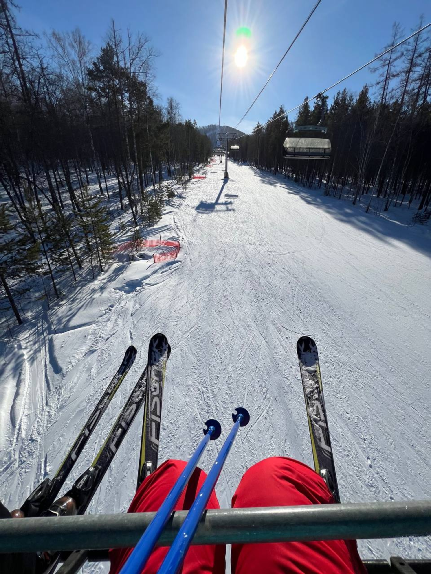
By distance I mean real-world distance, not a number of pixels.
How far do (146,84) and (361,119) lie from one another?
19580mm

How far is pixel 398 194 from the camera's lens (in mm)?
25578

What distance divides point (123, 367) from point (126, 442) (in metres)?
1.24

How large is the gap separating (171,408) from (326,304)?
5.13m

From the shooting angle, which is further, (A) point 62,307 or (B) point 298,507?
(A) point 62,307

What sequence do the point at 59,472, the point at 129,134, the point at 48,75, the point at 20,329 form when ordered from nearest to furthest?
the point at 59,472 → the point at 20,329 → the point at 48,75 → the point at 129,134

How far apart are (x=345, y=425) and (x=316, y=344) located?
5.57 feet

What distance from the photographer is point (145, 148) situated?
22188 mm

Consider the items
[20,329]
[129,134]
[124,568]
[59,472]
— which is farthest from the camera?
[129,134]

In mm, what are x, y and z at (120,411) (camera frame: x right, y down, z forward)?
(-1570, 2065, 3814)

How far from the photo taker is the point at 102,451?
2615 millimetres

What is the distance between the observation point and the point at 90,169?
127 feet

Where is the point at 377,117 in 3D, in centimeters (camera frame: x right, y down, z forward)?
(1091, -1141, 1548)

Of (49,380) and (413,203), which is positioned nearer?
(49,380)

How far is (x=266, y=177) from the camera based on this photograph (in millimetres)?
35719

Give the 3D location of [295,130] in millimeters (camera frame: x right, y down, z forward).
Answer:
(7117, -14024, 20562)

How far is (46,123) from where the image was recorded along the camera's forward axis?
1404 cm

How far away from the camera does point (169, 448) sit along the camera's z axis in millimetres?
3518

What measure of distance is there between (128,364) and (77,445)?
169cm

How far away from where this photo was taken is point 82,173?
36406 millimetres

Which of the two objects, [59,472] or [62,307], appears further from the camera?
[62,307]

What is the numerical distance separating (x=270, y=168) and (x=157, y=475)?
180 feet

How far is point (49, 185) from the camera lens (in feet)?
44.2
